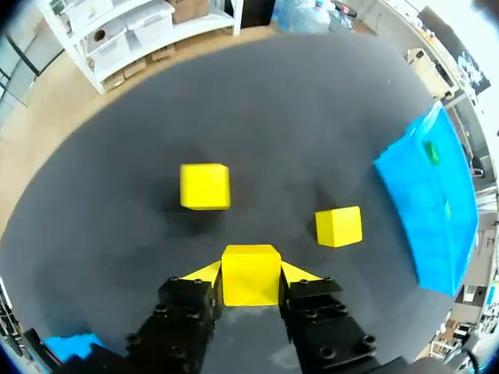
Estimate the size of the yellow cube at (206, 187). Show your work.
Physical span ≈ 3.4 cm
Edge pixels: (181, 187), (229, 187)
Span in the image = 229 − 181 = 48 px
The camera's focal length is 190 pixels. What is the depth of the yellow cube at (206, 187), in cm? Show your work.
Distance from the camera = focal length × physical span ÷ span in the image = 190 × 3.4 ÷ 48 = 13.5 cm
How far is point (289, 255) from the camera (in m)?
0.16
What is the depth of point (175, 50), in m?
0.98
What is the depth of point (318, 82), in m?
0.19
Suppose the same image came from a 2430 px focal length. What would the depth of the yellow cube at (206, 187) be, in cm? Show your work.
Distance from the camera = focal length × physical span ÷ span in the image = 2430 × 3.4 ÷ 48 = 172.1 cm
